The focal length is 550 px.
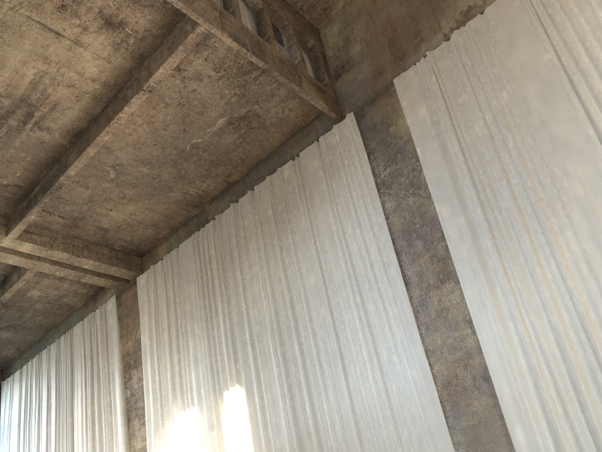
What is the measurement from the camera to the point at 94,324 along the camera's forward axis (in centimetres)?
1612

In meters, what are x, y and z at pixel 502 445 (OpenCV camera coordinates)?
(2.87, 3.10, 7.53)

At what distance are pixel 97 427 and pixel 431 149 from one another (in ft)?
36.8

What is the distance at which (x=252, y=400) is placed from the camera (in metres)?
10.9

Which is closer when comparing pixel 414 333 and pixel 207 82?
pixel 414 333

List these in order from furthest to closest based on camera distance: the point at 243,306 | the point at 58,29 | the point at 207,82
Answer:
the point at 243,306 → the point at 207,82 → the point at 58,29

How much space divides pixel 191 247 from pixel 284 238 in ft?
10.9

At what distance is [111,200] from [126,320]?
3.74 meters

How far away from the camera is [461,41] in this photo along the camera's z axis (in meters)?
10.1

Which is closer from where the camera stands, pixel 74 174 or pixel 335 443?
pixel 335 443

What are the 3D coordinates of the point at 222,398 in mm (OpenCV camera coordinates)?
(-1687, 3674, 11514)

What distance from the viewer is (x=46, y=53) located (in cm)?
992

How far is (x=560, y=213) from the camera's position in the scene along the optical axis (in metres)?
7.95

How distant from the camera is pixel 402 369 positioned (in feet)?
28.9

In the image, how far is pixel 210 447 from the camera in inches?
443

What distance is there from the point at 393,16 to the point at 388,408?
7722 mm

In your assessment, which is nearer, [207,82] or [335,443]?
[335,443]

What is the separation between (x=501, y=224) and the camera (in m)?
8.48

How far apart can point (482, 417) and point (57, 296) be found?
43.7ft

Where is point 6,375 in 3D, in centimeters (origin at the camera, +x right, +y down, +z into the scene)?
(-1084, 546, 1985)

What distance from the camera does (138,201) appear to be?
44.6ft

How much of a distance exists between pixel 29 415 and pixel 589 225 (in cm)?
1717

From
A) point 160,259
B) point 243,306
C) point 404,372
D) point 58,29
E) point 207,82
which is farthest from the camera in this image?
point 160,259
